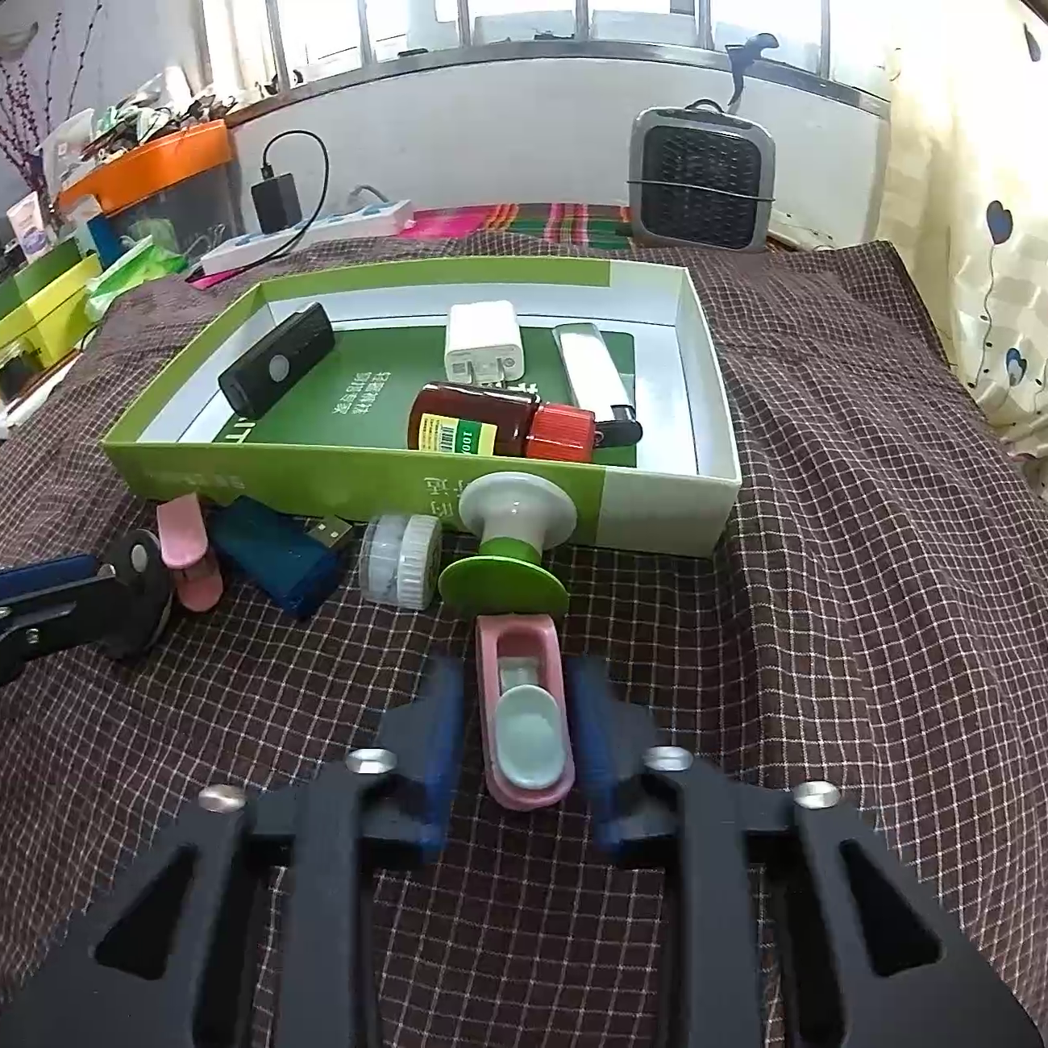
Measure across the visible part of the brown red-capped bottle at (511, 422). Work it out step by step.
Physical span ≈ 5.7 cm
Edges: (409, 414), (595, 430)
Span in the image = sqrt((595 - 409)^2 + (430 - 414)^2) = 187 px
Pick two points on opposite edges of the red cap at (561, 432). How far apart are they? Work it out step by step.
Physical span ≈ 1.9 cm
Edges: (530, 429), (594, 436)
Span in the image = sqrt((594 - 530)^2 + (436 - 429)^2) = 64 px
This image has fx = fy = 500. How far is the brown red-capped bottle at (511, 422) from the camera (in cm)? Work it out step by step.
Depth = focal length * physical span / span in the image = 500 * 5.7 / 187 = 15.2 cm
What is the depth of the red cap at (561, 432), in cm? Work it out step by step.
Depth = focal length * physical span / span in the image = 500 * 1.9 / 64 = 14.8 cm
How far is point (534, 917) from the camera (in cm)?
8.7
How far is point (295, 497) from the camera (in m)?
0.155
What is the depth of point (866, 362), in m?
0.224
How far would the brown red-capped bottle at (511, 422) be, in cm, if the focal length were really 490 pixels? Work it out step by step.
Depth = focal length * physical span / span in the image = 490 * 5.7 / 187 = 14.9 cm
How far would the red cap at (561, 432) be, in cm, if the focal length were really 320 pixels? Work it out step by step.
Depth = focal length * physical span / span in the image = 320 * 1.9 / 64 = 9.5 cm
